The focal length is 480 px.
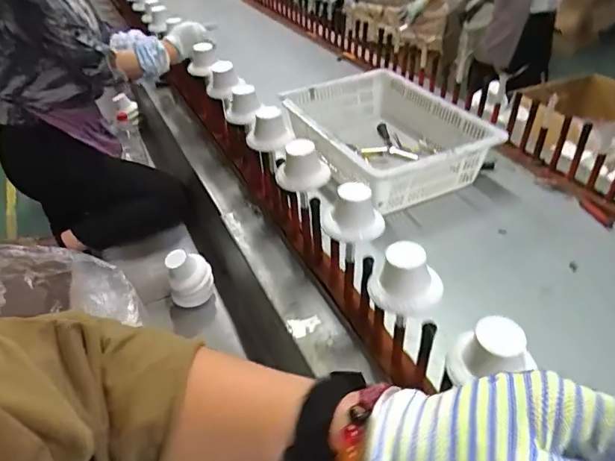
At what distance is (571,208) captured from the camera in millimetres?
1122

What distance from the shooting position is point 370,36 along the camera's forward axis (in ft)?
6.117

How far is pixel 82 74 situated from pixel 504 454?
1.309m

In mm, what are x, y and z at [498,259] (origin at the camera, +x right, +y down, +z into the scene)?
(391, 59, 978)

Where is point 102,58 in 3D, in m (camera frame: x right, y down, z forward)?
(-0.501, -0.421, 1.171)

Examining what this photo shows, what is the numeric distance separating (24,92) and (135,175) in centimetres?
32.4

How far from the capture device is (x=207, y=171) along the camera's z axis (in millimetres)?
1301

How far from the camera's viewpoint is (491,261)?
97.4 centimetres

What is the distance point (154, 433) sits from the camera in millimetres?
279

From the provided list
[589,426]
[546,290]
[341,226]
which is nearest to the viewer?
[589,426]

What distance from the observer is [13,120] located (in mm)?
1228

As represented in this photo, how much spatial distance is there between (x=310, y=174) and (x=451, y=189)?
47.3 cm

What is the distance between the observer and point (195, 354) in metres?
0.314

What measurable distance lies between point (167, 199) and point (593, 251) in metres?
1.041

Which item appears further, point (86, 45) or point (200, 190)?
point (200, 190)

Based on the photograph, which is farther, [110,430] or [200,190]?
[200,190]

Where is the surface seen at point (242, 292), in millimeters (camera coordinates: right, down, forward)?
(-179, 173, 1331)

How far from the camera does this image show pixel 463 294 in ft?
3.050

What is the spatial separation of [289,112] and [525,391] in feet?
3.734

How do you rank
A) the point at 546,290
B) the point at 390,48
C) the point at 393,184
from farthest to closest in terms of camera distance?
the point at 390,48
the point at 393,184
the point at 546,290

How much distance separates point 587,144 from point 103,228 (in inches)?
49.64

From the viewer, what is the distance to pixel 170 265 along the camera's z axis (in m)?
1.064

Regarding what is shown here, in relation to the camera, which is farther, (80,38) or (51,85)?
(51,85)
